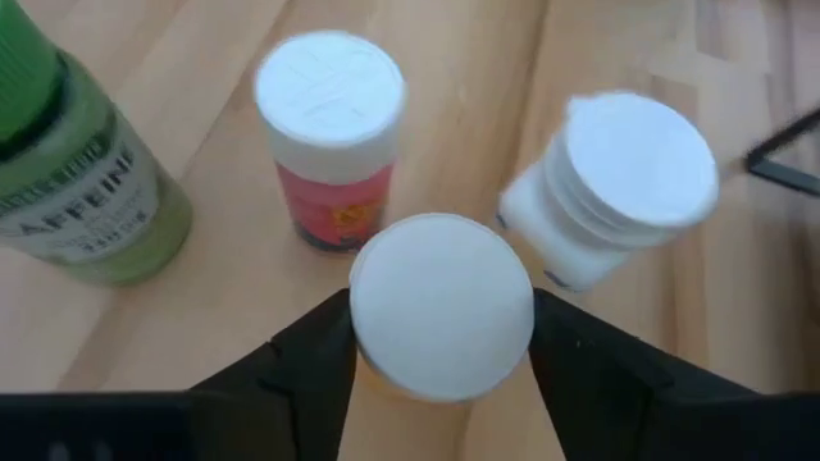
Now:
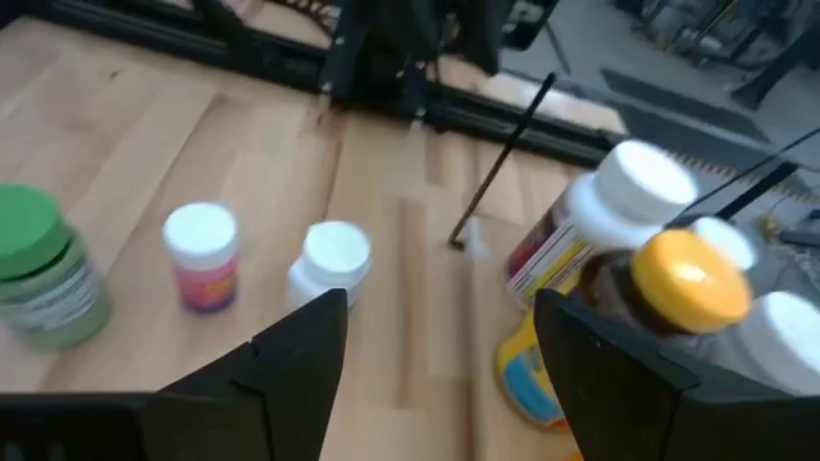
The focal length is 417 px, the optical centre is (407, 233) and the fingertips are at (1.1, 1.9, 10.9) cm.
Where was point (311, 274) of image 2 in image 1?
[558, 212]
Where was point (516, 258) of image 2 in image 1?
out of view
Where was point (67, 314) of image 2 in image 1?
[96, 241]
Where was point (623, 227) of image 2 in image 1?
out of view
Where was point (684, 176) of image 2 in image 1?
out of view
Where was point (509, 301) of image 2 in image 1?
out of view
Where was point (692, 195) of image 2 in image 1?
out of view
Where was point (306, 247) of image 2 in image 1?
[560, 151]
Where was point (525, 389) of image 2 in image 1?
out of view
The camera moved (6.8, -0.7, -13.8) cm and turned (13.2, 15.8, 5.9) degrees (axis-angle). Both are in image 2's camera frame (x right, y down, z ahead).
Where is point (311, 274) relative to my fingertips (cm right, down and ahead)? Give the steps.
In image 1: (558, 212)
Lens distortion: small
With the camera's turn undone = (558, 212) rotated by (-13.2, -15.8, -5.9) degrees = (440, 299)
Shift in x = 440 - 311 = 129 px
Pixels from centre = 440 - 407 = 33 px
Depth = (focal length * move right - pixels from centre * move ahead) / shift = (417 * 6.8 - 33 * (-13.8)) / 129 = (2835.6 - (-455.4)) / 129 = 3291 / 129 = 25.5 cm
Right of the camera = (x - centre x) * depth / focal length = (311 - 407) * 25.5 / 417 = -5.9 cm
Down from the camera = (y - centre y) * depth / focal length = (274 - 233) * 25.5 / 417 = 2.5 cm
Offset = (right, down, depth) - fingertips = (-5.9, 2.5, 25.5) - (1.1, 1.9, 10.9) = (-7.0, 0.6, 14.6) cm
Is that point where the fingertips would close? no
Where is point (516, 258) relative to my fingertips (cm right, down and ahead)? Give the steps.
In image 1: out of view, so can't triangulate
Estimated depth: about 30.6 cm
Right of the camera = (x - centre x) * depth / focal length = (516 - 407) * 30.6 / 417 = 8.0 cm
Down from the camera = (y - centre y) * depth / focal length = (258 - 233) * 30.6 / 417 = 1.8 cm
Offset = (right, down, depth) - fingertips = (8.0, 1.8, 30.6) - (1.1, 1.9, 10.9) = (6.9, -0.1, 19.7) cm
Is that point where the fingertips would close? no
